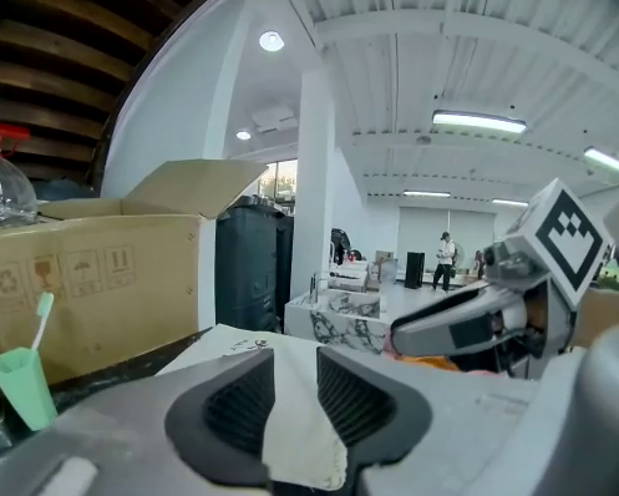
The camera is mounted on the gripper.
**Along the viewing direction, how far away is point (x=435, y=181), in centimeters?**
Approx. 378.5 centimeters.

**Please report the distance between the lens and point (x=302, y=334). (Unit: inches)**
Approx. 31.6 inches.

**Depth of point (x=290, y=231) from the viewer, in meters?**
Approx. 1.497 meters.

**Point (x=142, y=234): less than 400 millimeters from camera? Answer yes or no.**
Yes.

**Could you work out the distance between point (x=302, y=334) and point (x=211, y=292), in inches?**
Approx. 17.3 inches.

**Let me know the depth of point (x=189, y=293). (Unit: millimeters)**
Approx. 357 millimeters.

